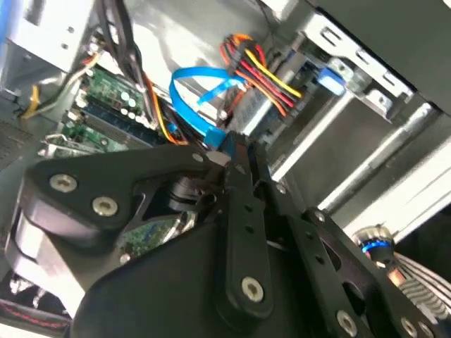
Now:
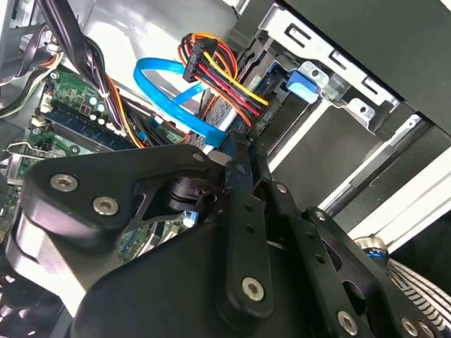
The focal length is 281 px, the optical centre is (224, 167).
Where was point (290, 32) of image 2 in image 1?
[324, 34]
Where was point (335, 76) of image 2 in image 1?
[358, 71]
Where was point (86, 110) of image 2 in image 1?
[118, 104]
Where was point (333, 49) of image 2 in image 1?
[359, 47]
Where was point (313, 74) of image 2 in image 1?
[341, 69]
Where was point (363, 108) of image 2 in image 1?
[381, 99]
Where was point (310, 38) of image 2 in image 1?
[340, 38]
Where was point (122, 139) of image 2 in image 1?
[151, 132]
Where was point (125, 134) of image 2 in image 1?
[154, 127]
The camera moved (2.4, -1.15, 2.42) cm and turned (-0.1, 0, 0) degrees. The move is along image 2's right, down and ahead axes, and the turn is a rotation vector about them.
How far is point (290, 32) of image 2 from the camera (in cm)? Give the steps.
Match in image 1: (324, 34)
Lens distortion: small
Corrected for the turn = (324, 34) rotated by (0.1, 0, 0) degrees = (324, 33)
Disparity in x = 324 - 290 = 34 px
Pixels from centre = 324 - 224 = 100 px
Depth = (focal length * move right - pixels from centre * move ahead) / disparity = (281 * 2.4 - 100 * 2.42) / 34 = (674.4 - 242) / 34 = 432.4 / 34 = 12.7 cm
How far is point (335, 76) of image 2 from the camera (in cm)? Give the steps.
Match in image 1: (358, 71)
Lens distortion: small
Corrected for the turn = (358, 71) rotated by (0.1, 0, 0) degrees = (358, 70)
Disparity in x = 358 - 335 = 23 px
Pixels from centre = 358 - 224 = 134 px
Depth = (focal length * move right - pixels from centre * move ahead) / disparity = (281 * 2.4 - 134 * 2.42) / 23 = (674.4 - 324.28) / 23 = 350.12 / 23 = 15.2 cm
